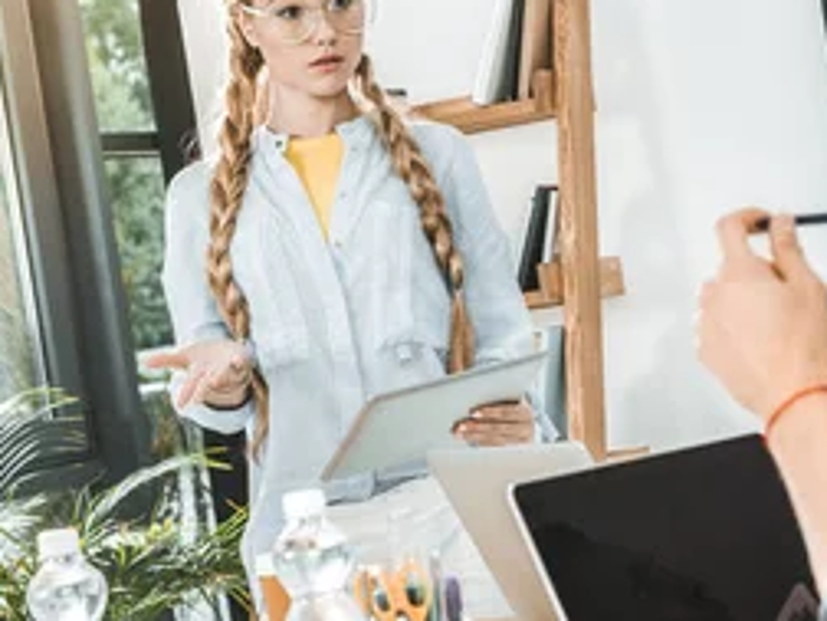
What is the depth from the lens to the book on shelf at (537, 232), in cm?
438.7
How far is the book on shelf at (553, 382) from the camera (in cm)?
423.4
